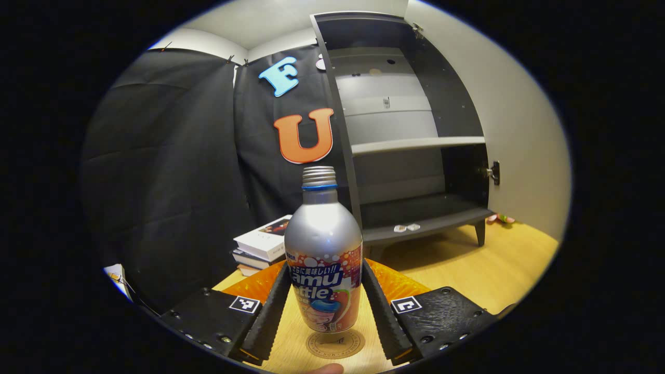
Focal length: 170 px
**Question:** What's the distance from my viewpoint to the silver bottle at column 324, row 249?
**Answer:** 9.7cm

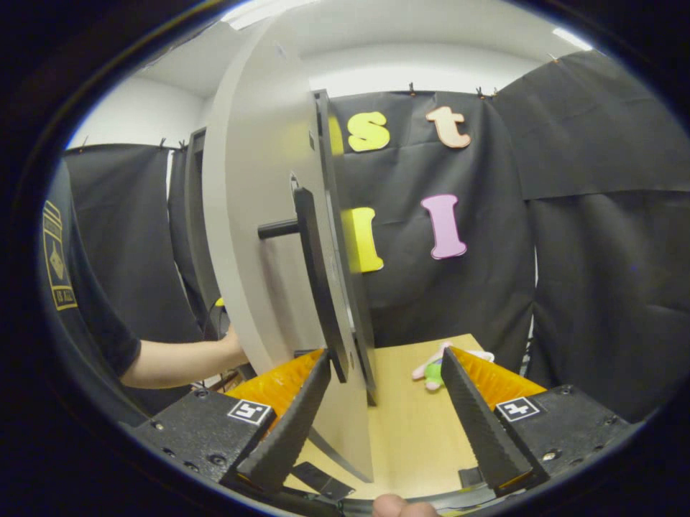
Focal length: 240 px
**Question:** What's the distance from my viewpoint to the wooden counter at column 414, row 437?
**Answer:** 37.2cm

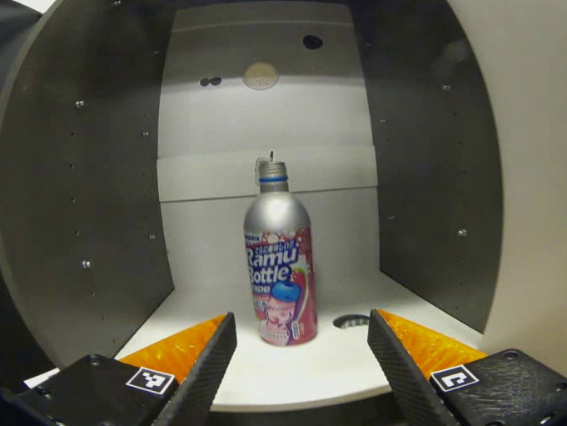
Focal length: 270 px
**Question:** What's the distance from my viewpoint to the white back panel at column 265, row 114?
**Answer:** 39.0cm

